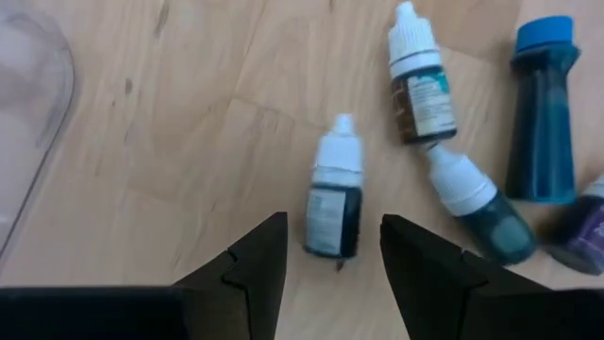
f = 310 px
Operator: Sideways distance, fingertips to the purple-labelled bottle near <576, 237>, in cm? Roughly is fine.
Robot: right 8
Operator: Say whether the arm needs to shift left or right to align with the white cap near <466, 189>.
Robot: right
